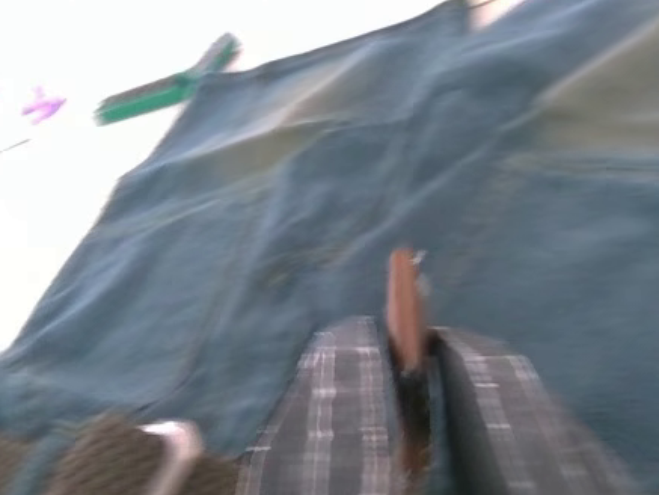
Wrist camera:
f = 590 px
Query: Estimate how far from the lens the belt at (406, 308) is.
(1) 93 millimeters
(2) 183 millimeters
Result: 1
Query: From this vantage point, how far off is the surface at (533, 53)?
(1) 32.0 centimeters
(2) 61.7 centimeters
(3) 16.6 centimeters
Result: 1
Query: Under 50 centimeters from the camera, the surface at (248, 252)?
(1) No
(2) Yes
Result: 2
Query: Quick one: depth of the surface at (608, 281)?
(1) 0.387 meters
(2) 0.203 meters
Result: 2
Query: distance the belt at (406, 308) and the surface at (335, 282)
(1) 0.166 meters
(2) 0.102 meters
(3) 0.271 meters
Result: 1
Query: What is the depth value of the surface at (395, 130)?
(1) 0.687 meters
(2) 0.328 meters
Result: 2
